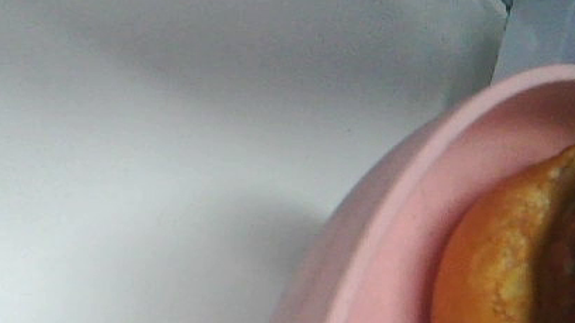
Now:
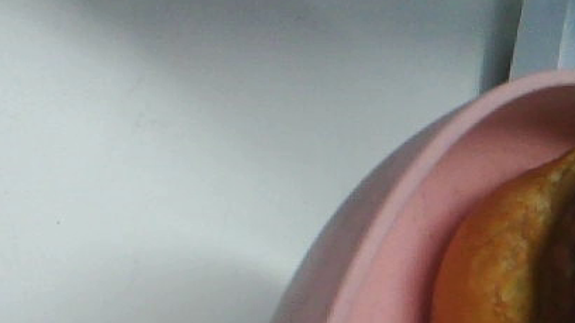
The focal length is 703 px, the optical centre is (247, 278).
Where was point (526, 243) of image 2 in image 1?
moved
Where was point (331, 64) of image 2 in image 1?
[219, 144]
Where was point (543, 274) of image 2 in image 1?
moved
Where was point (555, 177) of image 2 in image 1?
moved
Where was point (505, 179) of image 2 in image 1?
moved
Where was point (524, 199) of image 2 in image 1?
moved
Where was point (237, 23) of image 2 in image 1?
[59, 87]
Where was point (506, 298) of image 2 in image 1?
moved
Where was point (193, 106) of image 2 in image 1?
out of view
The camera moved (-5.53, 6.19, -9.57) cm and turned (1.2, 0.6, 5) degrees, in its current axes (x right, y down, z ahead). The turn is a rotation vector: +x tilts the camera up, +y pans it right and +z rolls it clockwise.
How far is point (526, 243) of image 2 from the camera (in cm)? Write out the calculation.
Same point in image 1: it moved, so can't triangulate
Depth by eye ≈ 12.4 cm
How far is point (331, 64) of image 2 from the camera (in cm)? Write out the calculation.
Same point in image 1: (219, 144)
Lens distortion: small
Corrected for the turn = (219, 144) rotated by (-1.2, -0.6, -5) degrees = (201, 162)
Shift in x = 201 - 331 = -130 px
Pixels from centre = 201 - 247 = -46 px
Depth = (focal length * move right - pixels from centre * move ahead) / shift = (703 * (-5.53) - (-46) * (-9.57)) / (-130) = (-3887.59 - 440.22) / (-130) = -4327.81 / (-130) = 33.3 cm
